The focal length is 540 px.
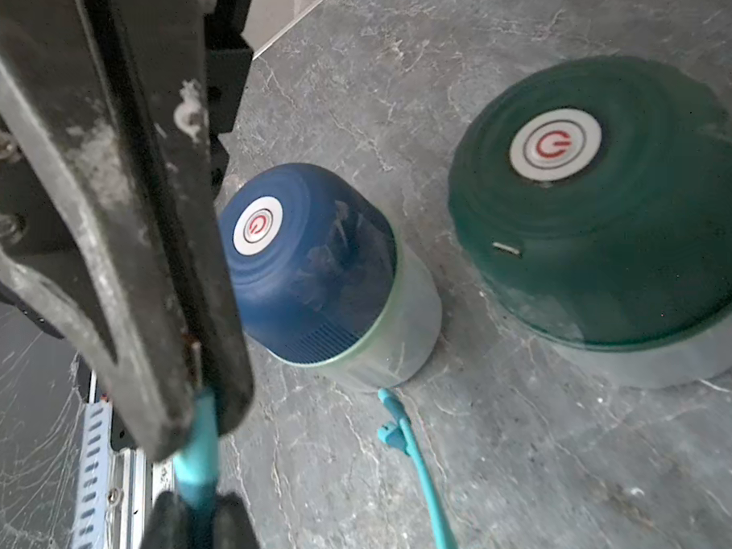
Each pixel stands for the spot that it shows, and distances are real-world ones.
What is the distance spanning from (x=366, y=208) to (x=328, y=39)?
0.281 meters

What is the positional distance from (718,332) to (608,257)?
0.065 meters

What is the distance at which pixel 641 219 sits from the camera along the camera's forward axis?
0.607ft

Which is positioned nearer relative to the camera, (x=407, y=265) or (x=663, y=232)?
(x=663, y=232)

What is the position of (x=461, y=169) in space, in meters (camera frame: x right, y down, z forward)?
(0.032, -0.037, 0.213)

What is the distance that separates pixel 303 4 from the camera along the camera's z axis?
0.606 meters

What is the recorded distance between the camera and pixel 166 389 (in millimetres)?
79

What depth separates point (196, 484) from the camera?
3.34 inches

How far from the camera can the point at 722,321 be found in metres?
0.213

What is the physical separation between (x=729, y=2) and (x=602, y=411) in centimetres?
20.3

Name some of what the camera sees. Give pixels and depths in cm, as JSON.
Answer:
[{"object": "dark green grinder", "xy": [610, 201], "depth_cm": 18.6}, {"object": "dark blue grinder", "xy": [308, 260], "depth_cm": 23.9}]

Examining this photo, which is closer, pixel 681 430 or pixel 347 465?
pixel 681 430

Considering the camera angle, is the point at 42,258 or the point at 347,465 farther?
the point at 347,465

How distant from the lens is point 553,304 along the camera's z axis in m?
0.205

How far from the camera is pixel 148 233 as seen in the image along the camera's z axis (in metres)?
0.083

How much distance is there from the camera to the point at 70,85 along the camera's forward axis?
8.2 centimetres

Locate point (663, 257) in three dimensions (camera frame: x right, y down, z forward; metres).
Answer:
(0.082, -0.006, 0.191)

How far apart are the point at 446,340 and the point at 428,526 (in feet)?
0.281
